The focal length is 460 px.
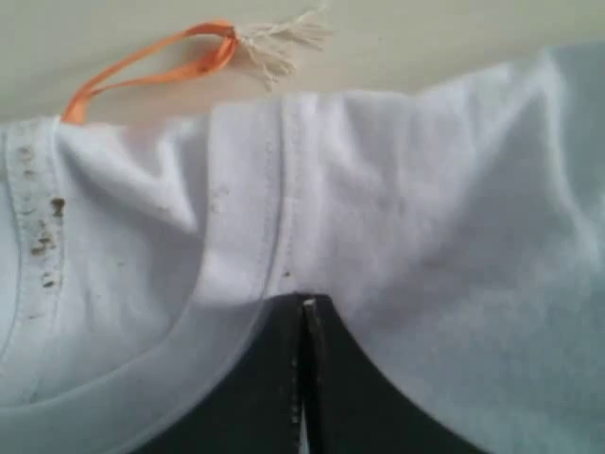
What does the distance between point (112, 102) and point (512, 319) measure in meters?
0.13

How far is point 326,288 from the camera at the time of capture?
0.418 ft

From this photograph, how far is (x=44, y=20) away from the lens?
14.0cm

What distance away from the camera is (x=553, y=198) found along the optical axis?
13.3 cm

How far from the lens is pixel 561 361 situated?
12.6 cm

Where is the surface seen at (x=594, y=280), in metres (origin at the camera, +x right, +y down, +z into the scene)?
(0.080, 0.020, 0.127)

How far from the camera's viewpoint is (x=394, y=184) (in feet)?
0.43

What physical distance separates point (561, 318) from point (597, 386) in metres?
0.02

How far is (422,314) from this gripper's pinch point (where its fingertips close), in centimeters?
3.3

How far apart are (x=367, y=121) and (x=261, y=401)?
86mm

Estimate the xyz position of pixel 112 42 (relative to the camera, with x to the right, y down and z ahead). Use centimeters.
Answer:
(-5.6, -4.9, 13.9)

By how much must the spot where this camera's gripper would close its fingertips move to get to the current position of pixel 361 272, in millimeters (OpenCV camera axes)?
(15, -13, 9)

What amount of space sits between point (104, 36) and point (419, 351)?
12.8 centimetres

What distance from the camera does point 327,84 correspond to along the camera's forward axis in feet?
0.46

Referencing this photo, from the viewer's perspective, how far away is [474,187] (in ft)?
0.44

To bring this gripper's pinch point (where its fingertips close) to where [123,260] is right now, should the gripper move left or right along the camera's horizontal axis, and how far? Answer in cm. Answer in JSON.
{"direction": "left", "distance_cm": 5.0}

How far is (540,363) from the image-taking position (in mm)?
126

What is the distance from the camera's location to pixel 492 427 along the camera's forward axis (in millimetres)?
123

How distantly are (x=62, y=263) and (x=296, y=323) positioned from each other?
69 millimetres

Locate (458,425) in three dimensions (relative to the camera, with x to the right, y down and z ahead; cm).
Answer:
(4.2, 5.7, 12.3)

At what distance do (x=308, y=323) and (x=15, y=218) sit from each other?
0.09 metres
